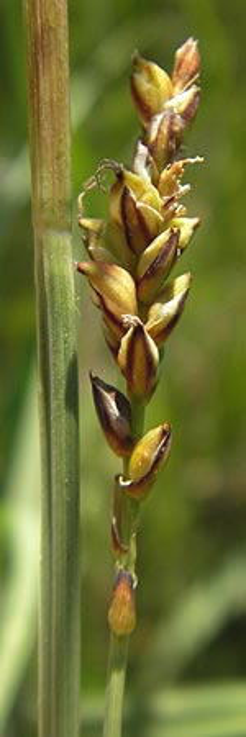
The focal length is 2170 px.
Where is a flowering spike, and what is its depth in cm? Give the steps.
Location: (141, 293)
Edge pixels: (117, 633), (191, 38)
Span in pixels = sqrt((191 - 117)^2 + (633 - 38)^2) = 600 px
Actual span: about 2.7 cm
Distance from the camera = focal length * actual span / span in pixels = 2170 * 2.7 / 600 = 9.8 cm
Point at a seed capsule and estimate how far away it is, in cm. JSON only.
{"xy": [135, 208], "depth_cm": 9.7}
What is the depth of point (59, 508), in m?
0.10
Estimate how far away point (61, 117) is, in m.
0.10
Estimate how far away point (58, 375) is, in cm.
10.1
